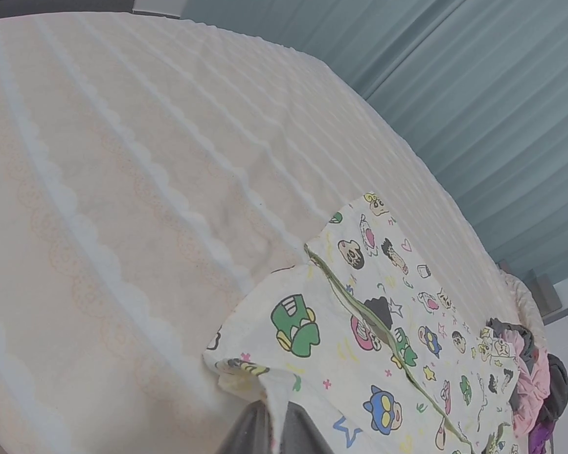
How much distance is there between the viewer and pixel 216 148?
10.50 inches

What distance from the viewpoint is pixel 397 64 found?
125.3 cm

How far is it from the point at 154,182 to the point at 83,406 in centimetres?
16.5

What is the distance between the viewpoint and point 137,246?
0.151 m

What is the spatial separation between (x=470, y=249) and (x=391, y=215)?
0.624 meters

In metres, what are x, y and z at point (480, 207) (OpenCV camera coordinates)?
(1.163, -0.157, 1.315)

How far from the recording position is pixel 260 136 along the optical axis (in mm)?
336

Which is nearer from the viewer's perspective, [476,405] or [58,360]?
[58,360]

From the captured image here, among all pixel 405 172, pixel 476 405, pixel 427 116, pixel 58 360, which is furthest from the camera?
pixel 427 116

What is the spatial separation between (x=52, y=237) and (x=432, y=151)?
1.628m

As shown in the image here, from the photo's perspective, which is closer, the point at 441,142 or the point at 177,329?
the point at 177,329

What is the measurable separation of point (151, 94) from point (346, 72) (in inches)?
56.35

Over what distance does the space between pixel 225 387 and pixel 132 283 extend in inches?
3.26

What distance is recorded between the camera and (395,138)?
100.5 centimetres

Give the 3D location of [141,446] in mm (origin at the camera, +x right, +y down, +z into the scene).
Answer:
(-70, 104, 83)

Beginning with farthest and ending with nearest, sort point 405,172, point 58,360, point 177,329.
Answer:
point 405,172
point 177,329
point 58,360

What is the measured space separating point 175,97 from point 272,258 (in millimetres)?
235

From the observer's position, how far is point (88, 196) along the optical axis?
15.0 centimetres

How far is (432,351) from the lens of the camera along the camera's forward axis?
10.59 inches

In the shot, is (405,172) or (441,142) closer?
(405,172)

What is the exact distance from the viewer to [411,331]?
0.866 feet

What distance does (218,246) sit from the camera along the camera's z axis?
7.56 inches

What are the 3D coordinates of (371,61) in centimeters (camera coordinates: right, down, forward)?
(48.6, -94.2, 129.9)
